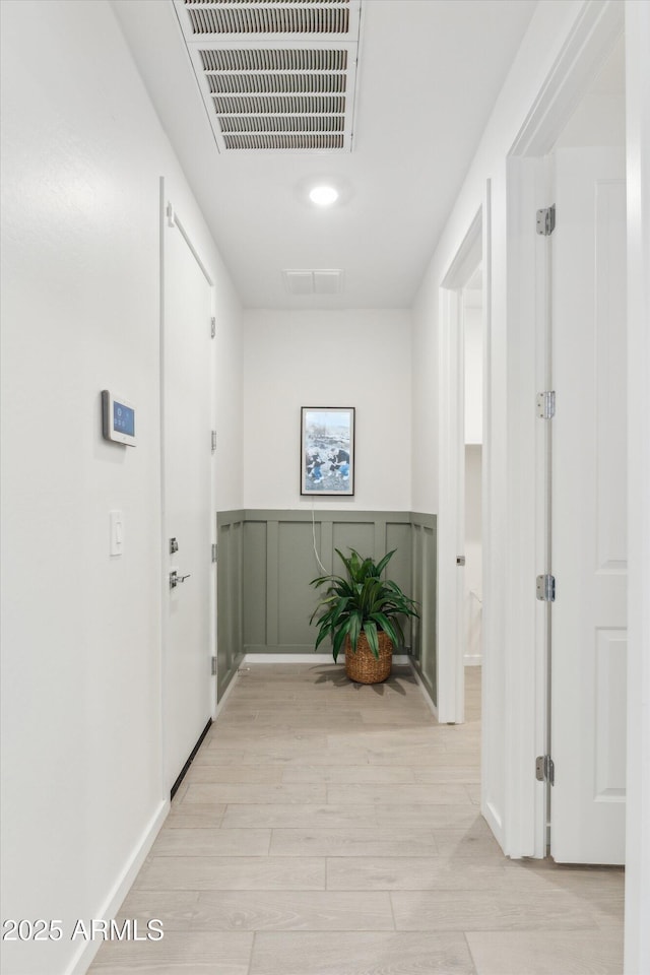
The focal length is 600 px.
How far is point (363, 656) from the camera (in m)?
3.740
